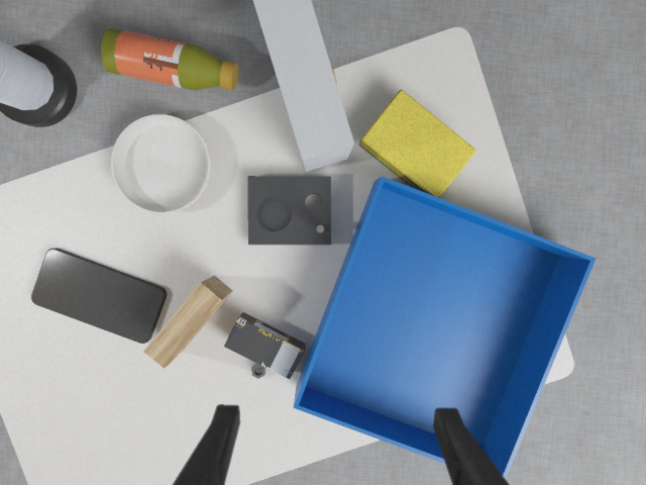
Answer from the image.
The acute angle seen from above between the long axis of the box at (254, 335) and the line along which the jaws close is 26 degrees.
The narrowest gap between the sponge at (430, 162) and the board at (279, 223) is 5 centimetres.
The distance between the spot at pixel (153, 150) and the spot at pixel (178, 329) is 21 centimetres.
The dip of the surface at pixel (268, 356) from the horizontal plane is 0 degrees.
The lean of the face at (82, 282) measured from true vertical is 90 degrees.
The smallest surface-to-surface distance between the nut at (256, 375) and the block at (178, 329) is 8 centimetres.
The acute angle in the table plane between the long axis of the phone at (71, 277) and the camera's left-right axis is 21 degrees.
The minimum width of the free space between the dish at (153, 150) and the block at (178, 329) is 8 centimetres.
